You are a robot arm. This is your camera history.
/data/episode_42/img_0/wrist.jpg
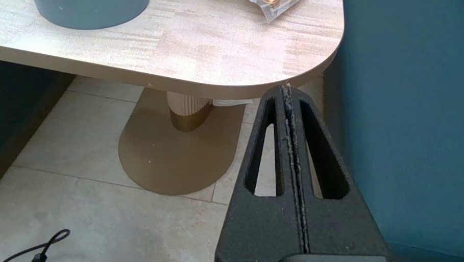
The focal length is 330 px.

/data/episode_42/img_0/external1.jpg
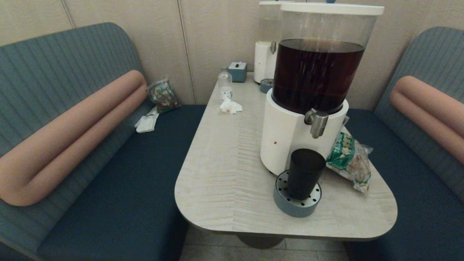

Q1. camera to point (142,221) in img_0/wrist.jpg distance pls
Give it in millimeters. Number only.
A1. 971

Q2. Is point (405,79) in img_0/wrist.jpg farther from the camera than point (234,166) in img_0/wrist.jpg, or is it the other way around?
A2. point (234,166) in img_0/wrist.jpg

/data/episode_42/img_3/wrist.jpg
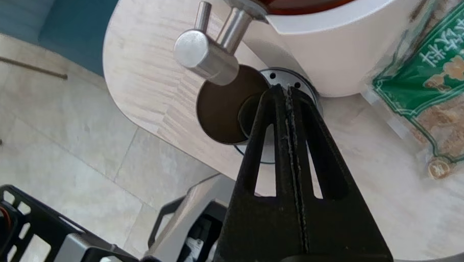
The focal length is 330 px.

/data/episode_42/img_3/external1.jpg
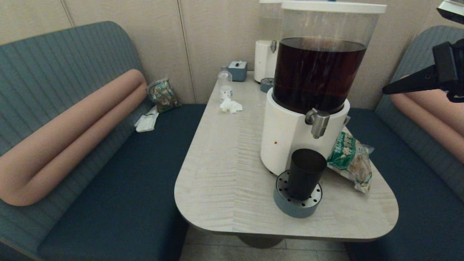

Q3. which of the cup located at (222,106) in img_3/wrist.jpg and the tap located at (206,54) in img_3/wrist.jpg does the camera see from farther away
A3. cup

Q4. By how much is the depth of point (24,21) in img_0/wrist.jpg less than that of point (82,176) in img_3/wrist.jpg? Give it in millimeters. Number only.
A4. 1253

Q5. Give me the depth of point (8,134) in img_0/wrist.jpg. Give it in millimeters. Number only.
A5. 985

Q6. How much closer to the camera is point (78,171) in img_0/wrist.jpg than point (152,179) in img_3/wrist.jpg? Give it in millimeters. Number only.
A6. 378

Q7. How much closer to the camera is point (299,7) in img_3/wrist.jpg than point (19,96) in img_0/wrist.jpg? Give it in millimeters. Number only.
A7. 779

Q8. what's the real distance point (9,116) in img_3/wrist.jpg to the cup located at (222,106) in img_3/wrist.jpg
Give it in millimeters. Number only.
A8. 1955

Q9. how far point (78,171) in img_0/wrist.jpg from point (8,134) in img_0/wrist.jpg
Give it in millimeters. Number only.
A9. 215

